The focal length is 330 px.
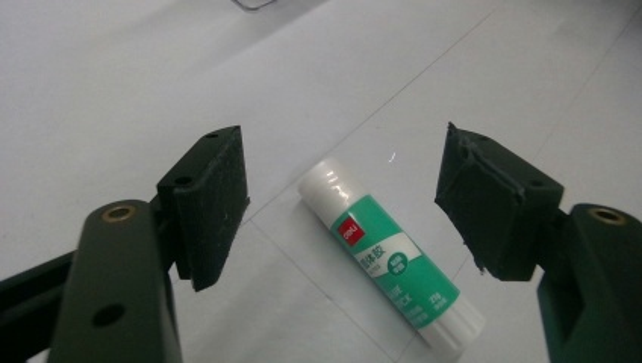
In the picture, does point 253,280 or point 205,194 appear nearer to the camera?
point 205,194

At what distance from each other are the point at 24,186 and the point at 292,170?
0.128 m

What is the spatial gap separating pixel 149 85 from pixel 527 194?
0.199 meters

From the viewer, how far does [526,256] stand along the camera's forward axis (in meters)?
0.079

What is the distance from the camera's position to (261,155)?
180mm

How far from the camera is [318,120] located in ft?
0.642

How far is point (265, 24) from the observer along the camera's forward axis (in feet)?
0.752

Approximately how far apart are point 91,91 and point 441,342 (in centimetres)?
21.9

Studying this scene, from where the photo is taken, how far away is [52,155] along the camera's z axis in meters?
0.164

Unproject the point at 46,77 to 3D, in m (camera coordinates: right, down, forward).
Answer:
(-0.156, -0.059, 0.186)

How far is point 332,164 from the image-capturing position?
153 mm

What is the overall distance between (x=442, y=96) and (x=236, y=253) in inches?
6.47

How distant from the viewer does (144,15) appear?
0.220 meters

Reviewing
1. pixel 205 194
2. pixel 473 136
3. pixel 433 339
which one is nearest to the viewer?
pixel 205 194

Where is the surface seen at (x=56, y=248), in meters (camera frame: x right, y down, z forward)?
(-0.115, 0.030, 0.143)

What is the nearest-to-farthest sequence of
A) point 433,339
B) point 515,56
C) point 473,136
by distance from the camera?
point 473,136 → point 433,339 → point 515,56

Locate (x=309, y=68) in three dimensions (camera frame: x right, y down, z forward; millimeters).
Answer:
(-6, -73, 214)

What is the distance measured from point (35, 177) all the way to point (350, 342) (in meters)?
0.167

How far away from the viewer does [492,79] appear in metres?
0.232

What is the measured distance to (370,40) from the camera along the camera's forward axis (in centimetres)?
23.5

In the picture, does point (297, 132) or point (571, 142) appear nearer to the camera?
point (297, 132)

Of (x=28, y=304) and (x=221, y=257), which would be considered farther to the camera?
(x=221, y=257)

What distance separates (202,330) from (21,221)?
9.7 centimetres
